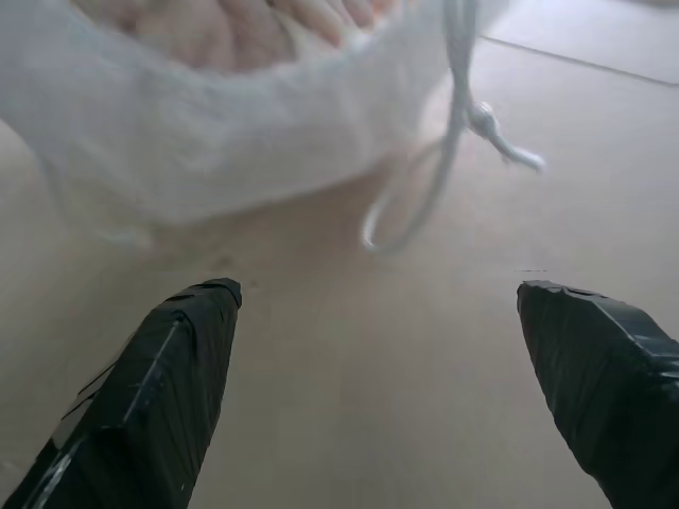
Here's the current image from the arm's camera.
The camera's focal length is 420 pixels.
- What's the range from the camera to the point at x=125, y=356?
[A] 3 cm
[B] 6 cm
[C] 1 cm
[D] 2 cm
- B
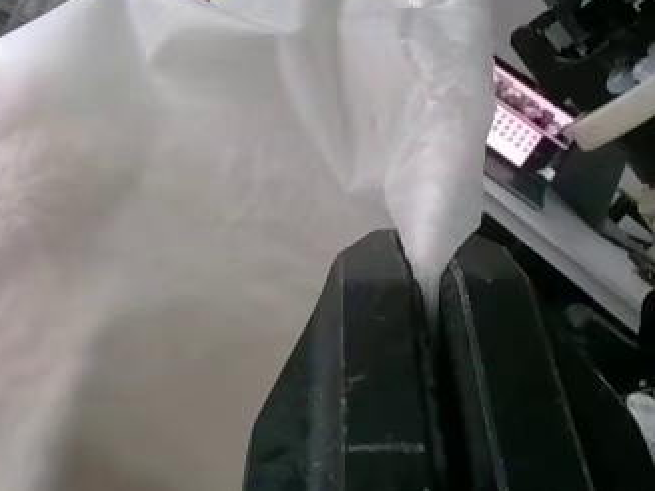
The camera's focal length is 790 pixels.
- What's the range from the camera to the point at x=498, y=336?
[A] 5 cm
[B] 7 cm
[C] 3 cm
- B
